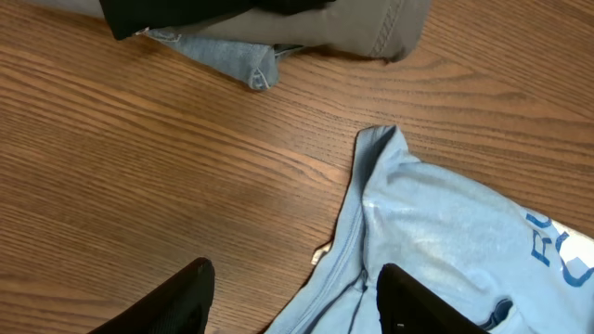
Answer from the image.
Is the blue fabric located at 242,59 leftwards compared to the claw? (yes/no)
Yes

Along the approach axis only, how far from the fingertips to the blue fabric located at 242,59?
Around 14.6 centimeters

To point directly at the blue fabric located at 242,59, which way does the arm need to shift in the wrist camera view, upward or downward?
Up

